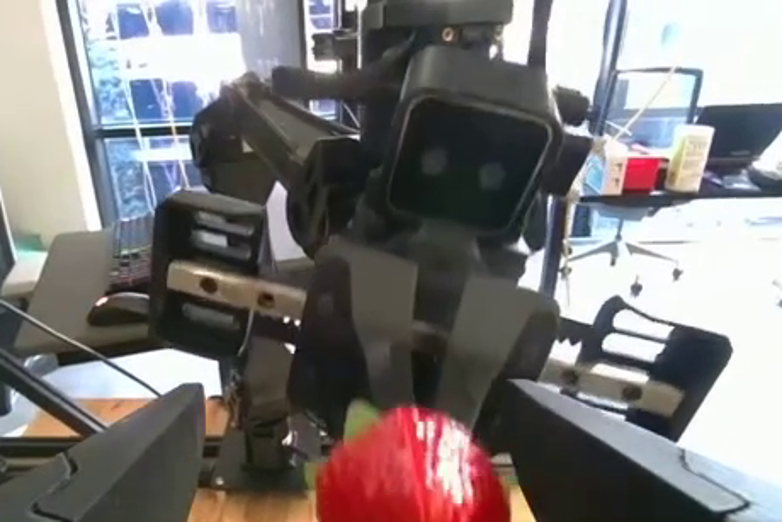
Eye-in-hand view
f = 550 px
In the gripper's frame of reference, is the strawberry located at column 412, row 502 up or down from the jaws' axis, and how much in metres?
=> 0.002 meters down.
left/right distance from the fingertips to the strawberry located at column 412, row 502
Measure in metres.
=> 0.005 meters right.
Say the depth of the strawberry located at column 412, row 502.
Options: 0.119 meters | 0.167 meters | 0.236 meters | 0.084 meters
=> 0.084 meters
